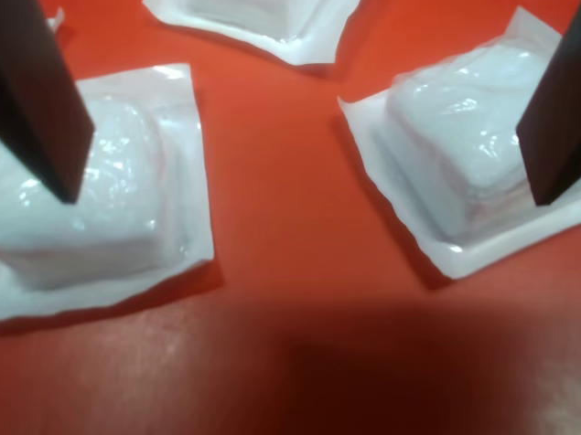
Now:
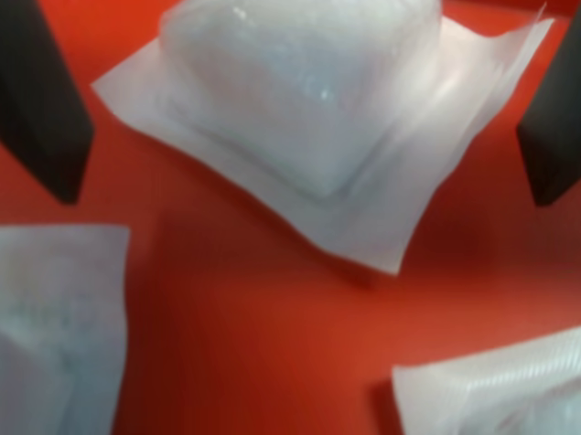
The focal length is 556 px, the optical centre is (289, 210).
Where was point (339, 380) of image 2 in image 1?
[313, 120]
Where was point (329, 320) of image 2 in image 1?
[303, 96]
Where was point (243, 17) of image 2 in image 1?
out of view
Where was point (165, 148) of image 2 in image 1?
[192, 32]
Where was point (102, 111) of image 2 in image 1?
[148, 19]
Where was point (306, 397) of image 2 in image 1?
[298, 129]
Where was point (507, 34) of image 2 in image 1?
out of view
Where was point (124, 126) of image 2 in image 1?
[164, 25]
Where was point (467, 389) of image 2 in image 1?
[374, 106]
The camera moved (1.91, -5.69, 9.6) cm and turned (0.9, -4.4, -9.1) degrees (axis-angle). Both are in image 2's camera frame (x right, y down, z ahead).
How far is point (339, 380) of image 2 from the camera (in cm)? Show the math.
Same point in image 1: (313, 120)
Lens distortion: small
Corrected for the turn = (313, 120) rotated by (-0.9, 4.4, 9.1) degrees = (369, 137)
Disparity in y = 137 - 380 = -243 px
Pixels from centre = 137 - 210 = -73 px
Depth = (focal length · move down - pixels from centre · move ahead) / disparity = (556 · (-5.69) - (-73) · 9.6) / (-243) = (-3163.64 - (-700.8)) / (-243) = -2462.84 / (-243) = 10.1 cm
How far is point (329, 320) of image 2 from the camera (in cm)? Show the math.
Same point in image 1: (303, 96)
Lens distortion: small
Corrected for the turn = (303, 96) rotated by (-0.9, 4.4, 9.1) degrees = (363, 111)
Disparity in y = 111 - 320 = -209 px
Pixels from centre = 111 - 210 = -99 px
Depth = (focal length · move down - pixels from centre · move ahead) / disparity = (556 · (-5.69) - (-99) · 9.6) / (-209) = (-3163.64 - (-950.4)) / (-209) = -2213.24 / (-209) = 10.6 cm
